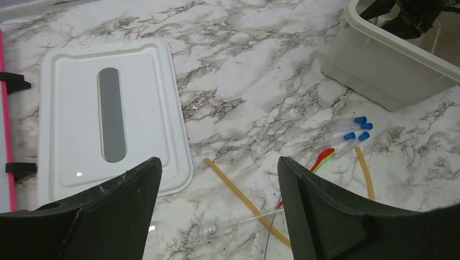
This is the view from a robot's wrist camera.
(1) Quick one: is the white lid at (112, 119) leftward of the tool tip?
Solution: Yep
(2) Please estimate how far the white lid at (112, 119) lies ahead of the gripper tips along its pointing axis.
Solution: 17.2 cm
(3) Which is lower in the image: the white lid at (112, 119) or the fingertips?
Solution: The fingertips
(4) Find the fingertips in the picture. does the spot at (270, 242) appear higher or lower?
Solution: Lower
